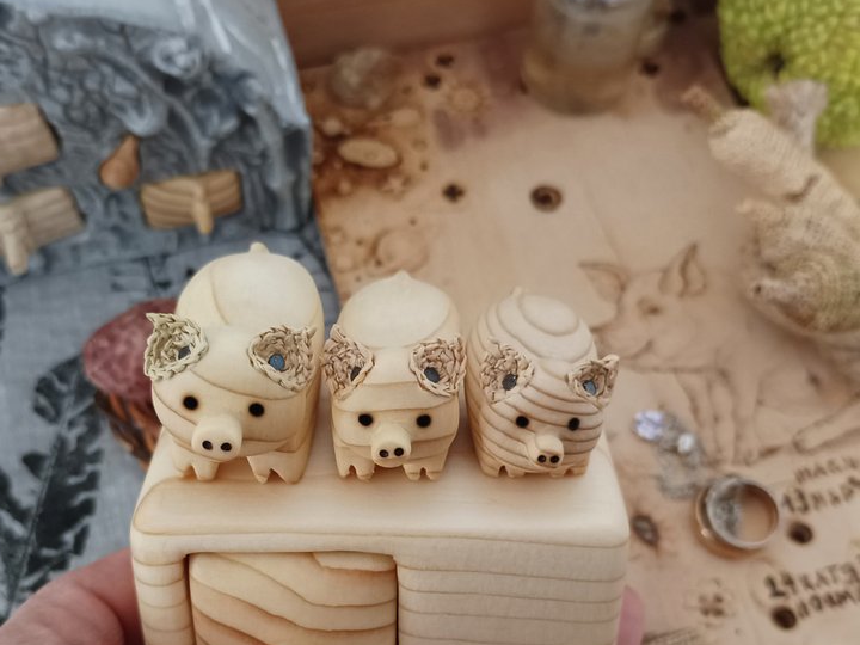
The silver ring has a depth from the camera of 365 millimetres.
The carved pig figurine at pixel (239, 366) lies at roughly 244 millimetres from the camera.
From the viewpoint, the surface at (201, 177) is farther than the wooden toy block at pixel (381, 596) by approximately 111 millimetres.
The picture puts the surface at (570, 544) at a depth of 262 millimetres.
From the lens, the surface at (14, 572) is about 356 millimetres away.
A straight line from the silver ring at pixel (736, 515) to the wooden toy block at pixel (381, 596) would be 132 millimetres long.
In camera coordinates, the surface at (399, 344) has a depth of 253 millimetres.
